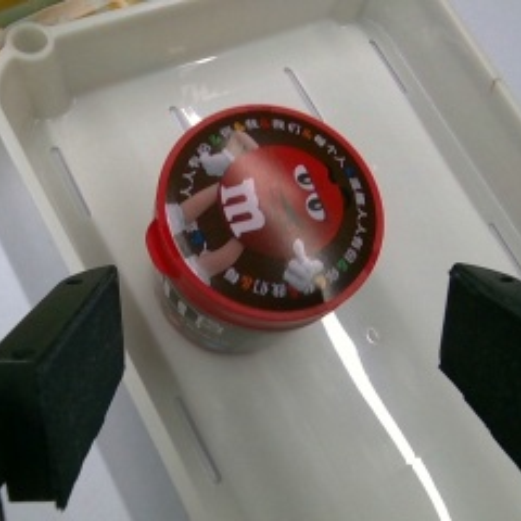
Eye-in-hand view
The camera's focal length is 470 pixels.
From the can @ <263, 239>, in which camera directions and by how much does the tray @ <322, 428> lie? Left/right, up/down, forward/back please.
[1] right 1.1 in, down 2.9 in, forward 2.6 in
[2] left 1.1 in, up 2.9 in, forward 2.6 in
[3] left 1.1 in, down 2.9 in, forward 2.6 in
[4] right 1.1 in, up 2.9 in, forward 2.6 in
1
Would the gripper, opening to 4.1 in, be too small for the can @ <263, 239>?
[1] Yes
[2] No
2
